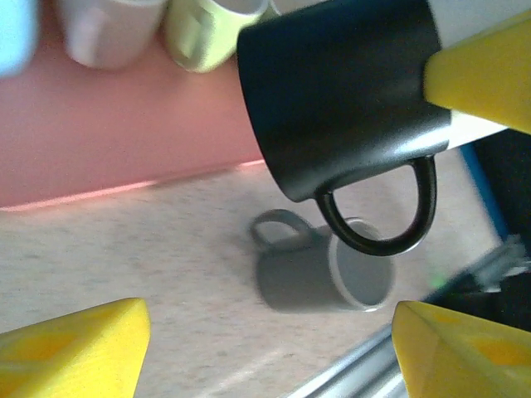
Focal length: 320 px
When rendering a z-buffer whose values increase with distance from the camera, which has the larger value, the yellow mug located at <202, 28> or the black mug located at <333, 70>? the yellow mug
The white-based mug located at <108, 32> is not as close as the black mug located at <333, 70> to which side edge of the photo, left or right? right
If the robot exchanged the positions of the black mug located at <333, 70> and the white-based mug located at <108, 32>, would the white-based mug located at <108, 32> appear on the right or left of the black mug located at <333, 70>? right
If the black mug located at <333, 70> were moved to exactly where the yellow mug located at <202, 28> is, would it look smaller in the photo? yes
